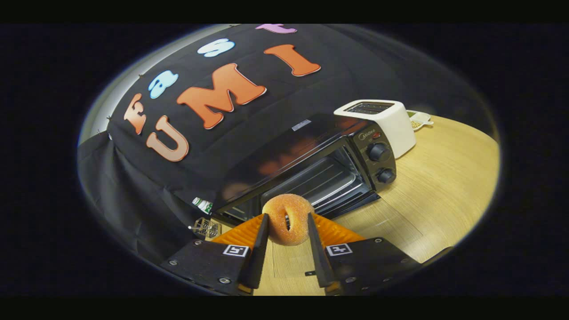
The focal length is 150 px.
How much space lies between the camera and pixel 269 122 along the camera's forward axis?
0.68 m

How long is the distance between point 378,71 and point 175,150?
132.5cm

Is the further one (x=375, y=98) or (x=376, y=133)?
(x=375, y=98)

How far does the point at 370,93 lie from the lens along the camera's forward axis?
609 mm

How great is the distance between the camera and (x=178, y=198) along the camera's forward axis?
85.7 centimetres

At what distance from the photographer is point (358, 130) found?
7.52 inches

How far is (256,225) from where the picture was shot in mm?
120

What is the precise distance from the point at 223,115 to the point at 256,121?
0.18 meters

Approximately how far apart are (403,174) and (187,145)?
975mm

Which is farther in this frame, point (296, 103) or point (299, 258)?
point (296, 103)

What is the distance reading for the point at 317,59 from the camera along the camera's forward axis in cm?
51.7

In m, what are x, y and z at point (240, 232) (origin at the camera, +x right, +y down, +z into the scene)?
(-0.039, 0.062, 0.101)

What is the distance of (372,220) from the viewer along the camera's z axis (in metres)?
0.24

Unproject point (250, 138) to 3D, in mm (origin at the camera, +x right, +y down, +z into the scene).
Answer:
(-196, -158, 716)

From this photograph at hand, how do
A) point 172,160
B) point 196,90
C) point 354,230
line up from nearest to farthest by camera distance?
point 354,230 → point 196,90 → point 172,160

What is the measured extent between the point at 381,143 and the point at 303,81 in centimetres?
57.1

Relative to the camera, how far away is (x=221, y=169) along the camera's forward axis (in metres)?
0.80

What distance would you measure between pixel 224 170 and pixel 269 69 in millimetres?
678

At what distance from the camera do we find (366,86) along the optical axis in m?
0.59

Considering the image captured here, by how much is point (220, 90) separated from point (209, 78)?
0.12 metres

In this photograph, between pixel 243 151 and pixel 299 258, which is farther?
pixel 243 151

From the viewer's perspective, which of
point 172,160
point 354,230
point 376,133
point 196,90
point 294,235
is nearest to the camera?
point 294,235

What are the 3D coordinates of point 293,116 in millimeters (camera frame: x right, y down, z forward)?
(23, -276, 668)
